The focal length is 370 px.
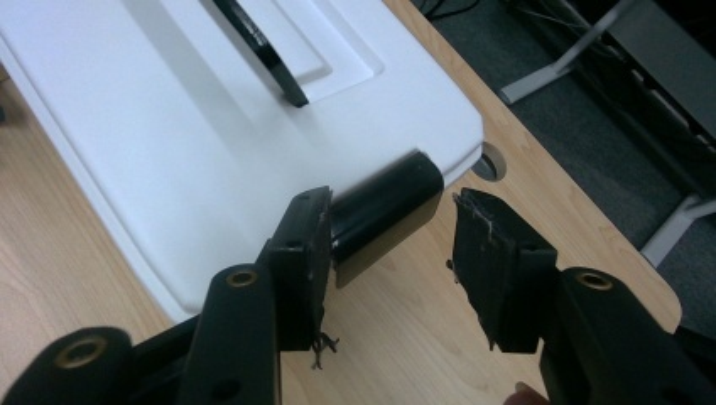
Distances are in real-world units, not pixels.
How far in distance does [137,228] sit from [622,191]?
5.234 feet

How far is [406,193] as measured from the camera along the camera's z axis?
0.16 m

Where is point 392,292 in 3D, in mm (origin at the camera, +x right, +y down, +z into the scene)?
(28, 74, 298)

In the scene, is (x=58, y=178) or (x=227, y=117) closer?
(x=227, y=117)

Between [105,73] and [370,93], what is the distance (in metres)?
0.11

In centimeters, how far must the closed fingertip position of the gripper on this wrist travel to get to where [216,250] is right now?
6.3

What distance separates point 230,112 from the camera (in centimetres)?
15.3

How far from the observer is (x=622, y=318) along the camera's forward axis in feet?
0.19

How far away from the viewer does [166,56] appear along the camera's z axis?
15.4cm

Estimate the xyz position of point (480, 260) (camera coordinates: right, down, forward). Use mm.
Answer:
(29, 14, 85)

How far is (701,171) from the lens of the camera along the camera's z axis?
1.50m

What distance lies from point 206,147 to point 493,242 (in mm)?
114

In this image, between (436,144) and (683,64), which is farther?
(683,64)

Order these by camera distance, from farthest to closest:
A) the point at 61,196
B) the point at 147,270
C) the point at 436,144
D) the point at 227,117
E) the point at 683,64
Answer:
the point at 683,64 → the point at 61,196 → the point at 436,144 → the point at 227,117 → the point at 147,270

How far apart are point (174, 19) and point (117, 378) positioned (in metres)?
0.16

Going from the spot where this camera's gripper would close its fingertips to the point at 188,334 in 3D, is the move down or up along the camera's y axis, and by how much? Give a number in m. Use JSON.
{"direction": "down", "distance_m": 0.017}

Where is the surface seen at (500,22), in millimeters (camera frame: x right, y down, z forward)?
(601, -753, 1532)

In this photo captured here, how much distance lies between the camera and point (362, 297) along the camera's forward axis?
0.945 feet

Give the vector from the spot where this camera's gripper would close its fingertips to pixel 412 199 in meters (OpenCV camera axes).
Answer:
(0.015, -0.007, 0.049)

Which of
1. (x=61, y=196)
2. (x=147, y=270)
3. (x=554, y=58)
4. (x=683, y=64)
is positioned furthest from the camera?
(x=554, y=58)

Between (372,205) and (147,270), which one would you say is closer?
(147,270)

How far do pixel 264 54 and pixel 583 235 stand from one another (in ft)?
1.26

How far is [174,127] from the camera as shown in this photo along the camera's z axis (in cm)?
14.3

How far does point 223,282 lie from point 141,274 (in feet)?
0.27

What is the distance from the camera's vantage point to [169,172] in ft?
0.45

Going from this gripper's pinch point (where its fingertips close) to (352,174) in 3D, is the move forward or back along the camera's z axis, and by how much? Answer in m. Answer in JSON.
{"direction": "forward", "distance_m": 0.048}

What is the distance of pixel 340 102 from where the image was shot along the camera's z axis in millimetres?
174
